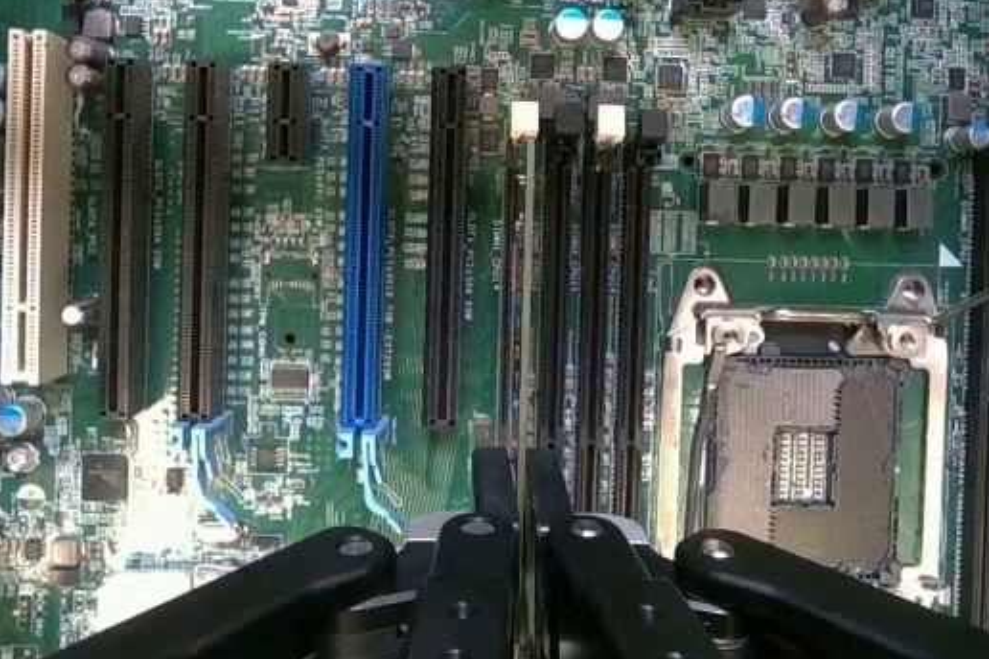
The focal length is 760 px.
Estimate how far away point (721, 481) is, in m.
0.195
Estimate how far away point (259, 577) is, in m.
0.091
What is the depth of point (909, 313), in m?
0.197
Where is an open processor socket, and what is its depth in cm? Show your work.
Location: (802, 445)
Opposite edges: (660, 431), (945, 439)
Span in pixels = √((945 − 660)² + (439 − 431)²) = 285 px
True span ≈ 7.6 cm
Distance = focal length × true span / span in pixels = 760 × 7.6 / 285 = 20.3 cm
